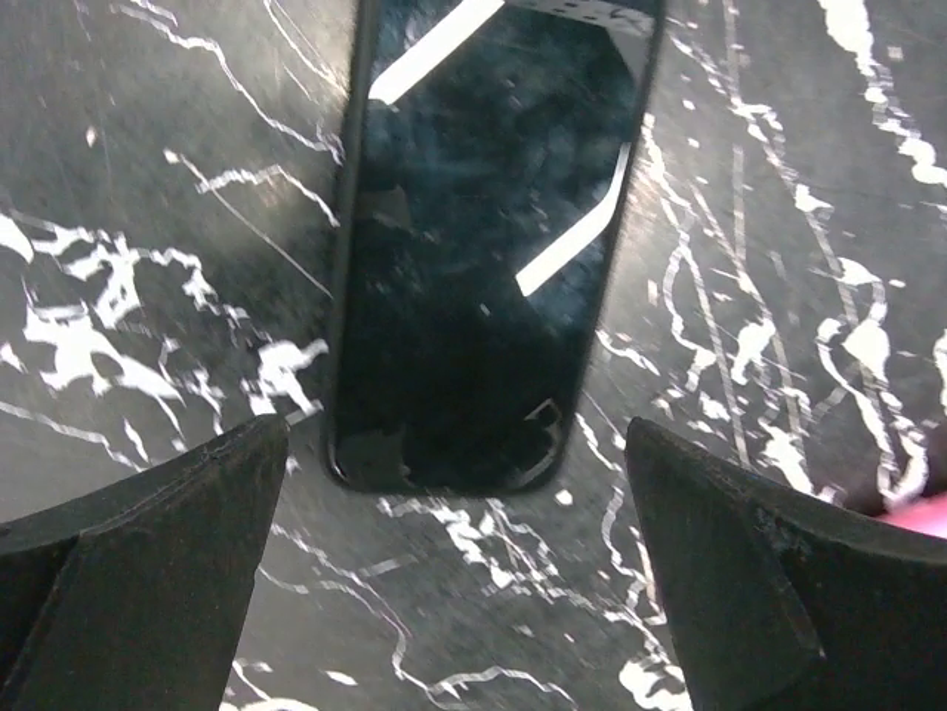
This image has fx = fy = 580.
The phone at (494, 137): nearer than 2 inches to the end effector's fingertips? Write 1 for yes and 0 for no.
0
